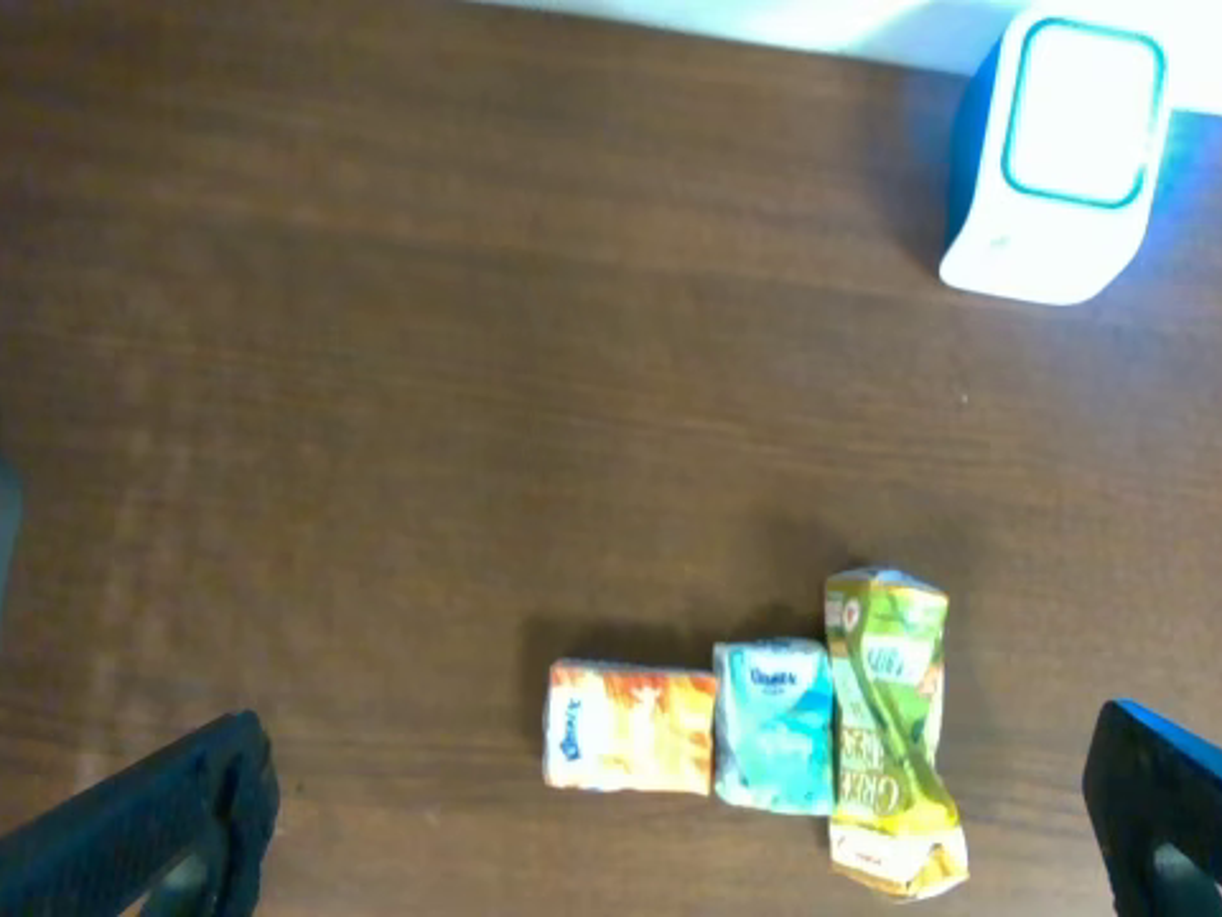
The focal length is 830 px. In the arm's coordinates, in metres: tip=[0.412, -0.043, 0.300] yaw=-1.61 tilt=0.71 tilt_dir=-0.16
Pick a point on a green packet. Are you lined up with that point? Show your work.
Green packet: pixel (897, 826)
Spot straight below the gripper: (622, 692)
Error right in the picture ≈ 0.116 m
Error up in the picture ≈ -0.054 m
Picture right, in the arm's axes = (cos(yaw), sin(yaw)) = (cos(-1.61), sin(-1.61)) = (-0.039, -0.999)
Picture up, in the arm's axes = (-sin(yaw), cos(yaw)) = (0.999, -0.039)
Move = error right · picture right + error up · picture up = 0.116 · (-0.039, -0.999) + (-0.054) · (0.999, -0.039) = (-0.058, -0.114) m
New position = tip + move = (0.412, -0.043) + (-0.058, -0.114) = (0.354, -0.157) m
Length of the move = √((-0.058)² + (-0.114)²) = 0.128 m
Lined up (within 0.02 m)? 0.128 ≥ 0.02, so no
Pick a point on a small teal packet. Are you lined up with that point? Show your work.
Small teal packet: pixel (772, 717)
Spot straight below the gripper: (622, 692)
Error right in the picture ≈ 0.066 m
Error up in the picture ≈ -0.010 m
Picture right, in the arm's axes = (cos(yaw), sin(yaw)) = (cos(-1.61), sin(-1.61)) = (-0.039, -0.999)
Picture up, in the arm's axes = (-sin(yaw), cos(yaw)) = (0.999, -0.039)
Move = error right · picture right + error up · picture up = 0.066 · (-0.039, -0.999) + (-0.010) · (0.999, -0.039) = (-0.013, -0.066) m
New position = tip + move = (0.412, -0.043) + (-0.013, -0.066) = (0.399, -0.109) m
Length of the move = √((-0.013)² + (-0.066)²) = 0.067 m
Lined up (within 0.02 m)? 0.067 ≥ 0.02, so no
